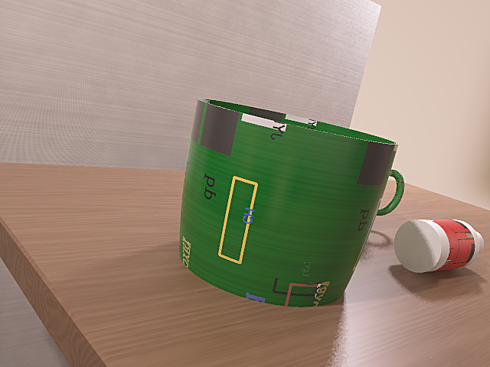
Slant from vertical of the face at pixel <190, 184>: 3 deg
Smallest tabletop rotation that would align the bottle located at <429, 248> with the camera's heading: 52 deg
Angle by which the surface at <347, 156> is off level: 90 deg
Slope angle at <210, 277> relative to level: 81 deg
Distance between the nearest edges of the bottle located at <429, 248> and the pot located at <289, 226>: 8.8 cm
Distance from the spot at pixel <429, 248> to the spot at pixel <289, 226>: 21.3 cm
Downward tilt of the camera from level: 12 deg
